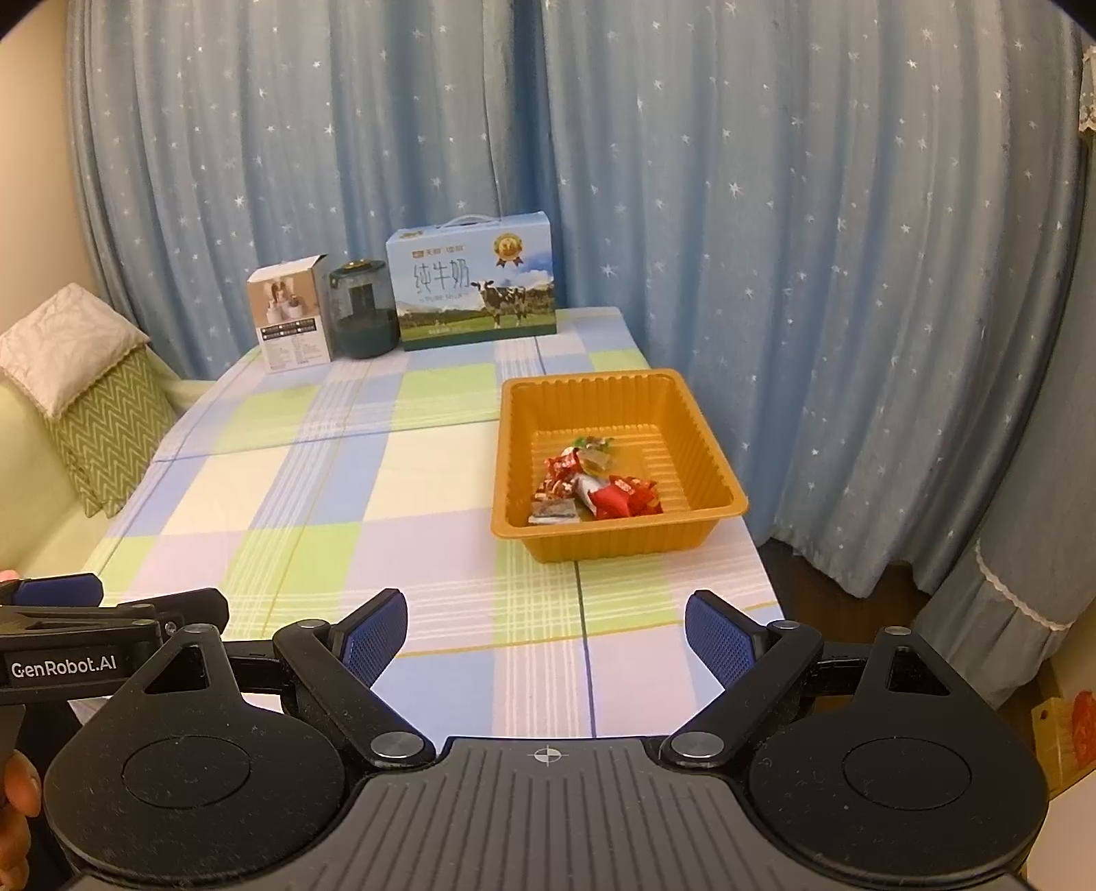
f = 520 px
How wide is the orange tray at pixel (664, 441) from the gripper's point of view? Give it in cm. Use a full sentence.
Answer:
The width of the orange tray at pixel (664, 441) is 21.6 centimetres.
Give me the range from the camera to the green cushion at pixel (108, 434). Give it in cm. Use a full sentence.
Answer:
Along the camera's viewing axis, the green cushion at pixel (108, 434) is 104.3 centimetres out.
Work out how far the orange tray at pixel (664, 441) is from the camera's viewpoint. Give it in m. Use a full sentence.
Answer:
Along the camera's viewing axis, the orange tray at pixel (664, 441) is 0.606 metres out.
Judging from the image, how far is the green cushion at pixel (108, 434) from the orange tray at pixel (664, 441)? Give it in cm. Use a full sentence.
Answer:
The distance from the green cushion at pixel (108, 434) to the orange tray at pixel (664, 441) is 142.7 centimetres.
